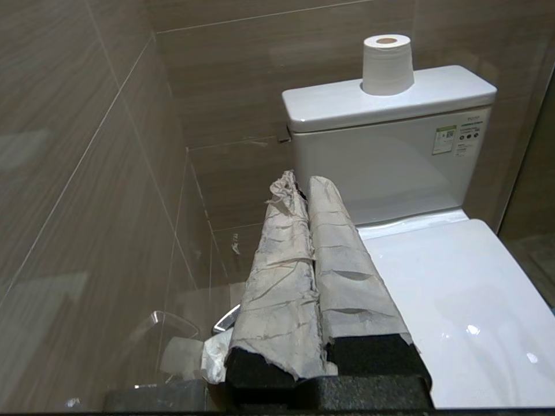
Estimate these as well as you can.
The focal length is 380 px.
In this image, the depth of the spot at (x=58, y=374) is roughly 11.8 inches.
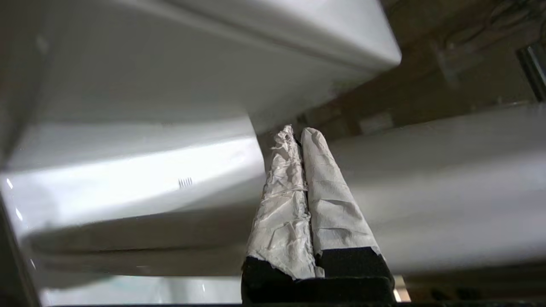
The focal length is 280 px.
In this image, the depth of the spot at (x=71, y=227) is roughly 11.0 inches.
